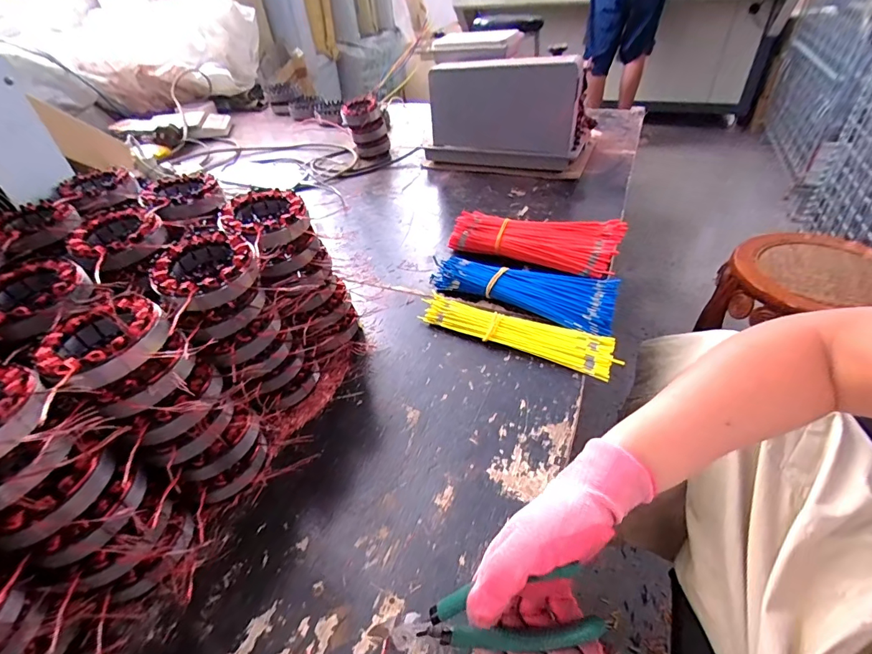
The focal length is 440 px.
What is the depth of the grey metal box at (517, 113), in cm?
87.3
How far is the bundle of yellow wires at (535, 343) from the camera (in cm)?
55.3
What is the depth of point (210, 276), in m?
0.384
